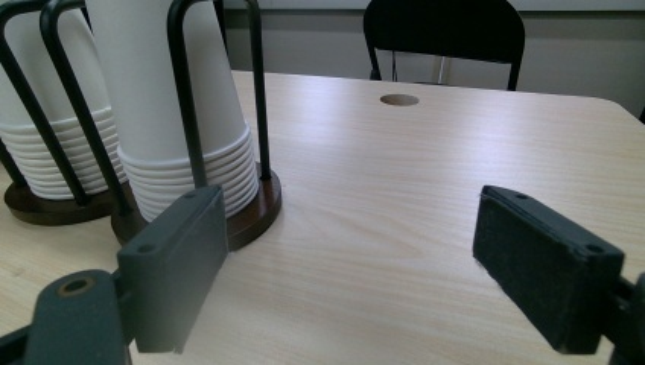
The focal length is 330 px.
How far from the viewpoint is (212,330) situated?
14.9 cm

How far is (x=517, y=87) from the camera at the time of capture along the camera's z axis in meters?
1.37

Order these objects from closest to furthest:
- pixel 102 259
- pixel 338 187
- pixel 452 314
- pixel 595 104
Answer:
pixel 452 314 → pixel 102 259 → pixel 338 187 → pixel 595 104

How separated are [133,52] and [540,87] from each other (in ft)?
5.18

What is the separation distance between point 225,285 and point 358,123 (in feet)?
0.78

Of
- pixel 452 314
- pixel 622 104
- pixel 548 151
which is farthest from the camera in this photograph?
pixel 622 104

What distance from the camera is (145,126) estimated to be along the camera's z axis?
16.2 centimetres

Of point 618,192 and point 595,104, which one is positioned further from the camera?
point 595,104

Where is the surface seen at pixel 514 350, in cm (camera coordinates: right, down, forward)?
(8.1, 7.1, 13.8)

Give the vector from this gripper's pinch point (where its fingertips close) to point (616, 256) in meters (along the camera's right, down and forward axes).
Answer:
(0.045, 0.007, -0.053)

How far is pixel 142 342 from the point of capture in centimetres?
6.9

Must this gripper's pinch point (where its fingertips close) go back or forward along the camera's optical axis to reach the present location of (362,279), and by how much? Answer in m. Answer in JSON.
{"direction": "forward", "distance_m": 0.061}

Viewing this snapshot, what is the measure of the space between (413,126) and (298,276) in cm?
22.8

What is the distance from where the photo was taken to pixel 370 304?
6.25 inches

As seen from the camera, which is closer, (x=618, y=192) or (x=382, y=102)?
(x=618, y=192)

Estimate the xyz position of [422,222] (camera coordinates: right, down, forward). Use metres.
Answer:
(0.064, 0.026, 0.211)

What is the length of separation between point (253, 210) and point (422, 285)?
10.7 cm

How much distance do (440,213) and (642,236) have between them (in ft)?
0.38

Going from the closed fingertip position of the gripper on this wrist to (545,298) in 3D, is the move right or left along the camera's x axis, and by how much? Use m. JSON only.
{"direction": "right", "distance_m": 0.039}

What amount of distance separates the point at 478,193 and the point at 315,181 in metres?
0.12

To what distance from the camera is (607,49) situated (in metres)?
1.21

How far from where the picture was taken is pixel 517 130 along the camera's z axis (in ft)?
1.10

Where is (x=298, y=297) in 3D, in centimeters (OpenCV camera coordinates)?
(-1.1, 5.7, 16.4)

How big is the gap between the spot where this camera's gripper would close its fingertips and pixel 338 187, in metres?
0.14

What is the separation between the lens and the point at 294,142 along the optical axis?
1.047 ft

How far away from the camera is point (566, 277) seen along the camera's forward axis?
0.210 feet
